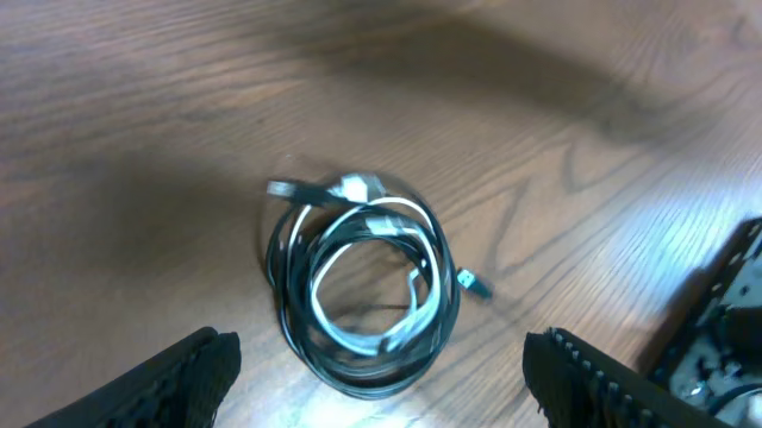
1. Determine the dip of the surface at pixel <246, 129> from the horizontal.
0 deg
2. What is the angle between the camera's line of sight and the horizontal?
64 deg
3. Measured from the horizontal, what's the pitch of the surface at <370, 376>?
14 deg
